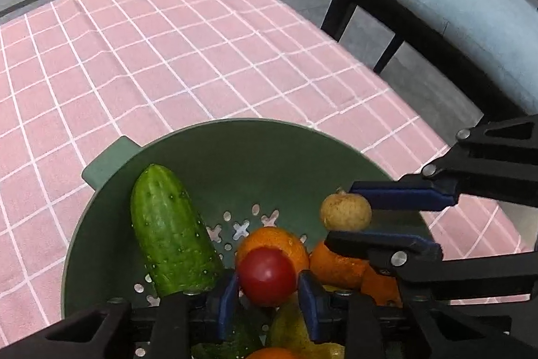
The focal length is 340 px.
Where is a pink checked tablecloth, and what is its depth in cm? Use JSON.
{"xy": [128, 50], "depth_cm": 31.6}
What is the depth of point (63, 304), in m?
0.12
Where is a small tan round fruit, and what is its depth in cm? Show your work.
Location: (345, 210)
Opposite edges: (319, 211), (371, 211)
Size in the image = 371 - 319 = 52 px
Physical size ≈ 2.7 cm
Distance from the camera = focal length · physical size / size in the image = 340 · 2.7 / 52 = 17.7 cm
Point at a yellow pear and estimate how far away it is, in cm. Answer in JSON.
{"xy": [294, 334], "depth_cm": 16.5}
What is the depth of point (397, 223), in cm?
20.3
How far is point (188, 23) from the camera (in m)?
0.36
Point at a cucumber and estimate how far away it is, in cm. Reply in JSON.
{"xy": [174, 235], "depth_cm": 15.9}
